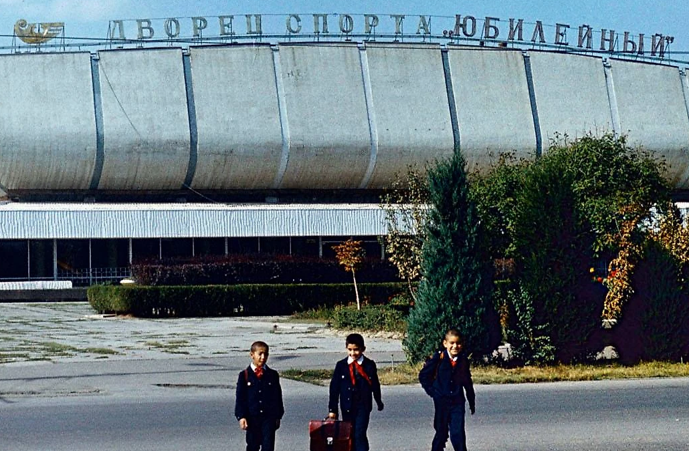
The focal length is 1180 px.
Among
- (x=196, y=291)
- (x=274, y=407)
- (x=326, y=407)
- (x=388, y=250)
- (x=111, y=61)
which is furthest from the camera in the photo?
(x=111, y=61)

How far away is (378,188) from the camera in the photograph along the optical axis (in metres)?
73.1

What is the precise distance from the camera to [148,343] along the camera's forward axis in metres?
29.7

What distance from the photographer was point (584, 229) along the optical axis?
2313cm

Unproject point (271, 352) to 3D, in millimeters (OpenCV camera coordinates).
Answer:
(-1647, 2880, 26790)

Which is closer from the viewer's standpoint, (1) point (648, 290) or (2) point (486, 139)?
(1) point (648, 290)

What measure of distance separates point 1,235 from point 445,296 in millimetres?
43205

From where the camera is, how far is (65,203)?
66410mm

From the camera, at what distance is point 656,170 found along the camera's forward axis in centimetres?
4279

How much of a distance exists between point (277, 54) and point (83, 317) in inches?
1187

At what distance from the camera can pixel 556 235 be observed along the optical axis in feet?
74.6

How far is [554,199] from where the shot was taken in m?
22.8

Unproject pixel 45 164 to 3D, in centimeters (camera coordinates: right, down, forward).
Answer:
(-1693, -349, 6646)

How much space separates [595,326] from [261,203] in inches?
1962

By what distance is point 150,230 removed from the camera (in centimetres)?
6248

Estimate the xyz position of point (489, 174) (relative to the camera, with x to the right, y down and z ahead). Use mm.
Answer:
(4699, -1645, 38153)

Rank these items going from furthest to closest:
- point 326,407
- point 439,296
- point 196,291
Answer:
point 196,291, point 439,296, point 326,407

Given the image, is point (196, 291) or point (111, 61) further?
point (111, 61)

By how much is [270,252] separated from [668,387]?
152 ft

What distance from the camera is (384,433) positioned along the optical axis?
44.0 ft

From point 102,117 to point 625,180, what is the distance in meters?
36.1

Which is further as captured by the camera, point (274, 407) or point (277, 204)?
point (277, 204)

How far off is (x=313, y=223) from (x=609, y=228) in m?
31.6
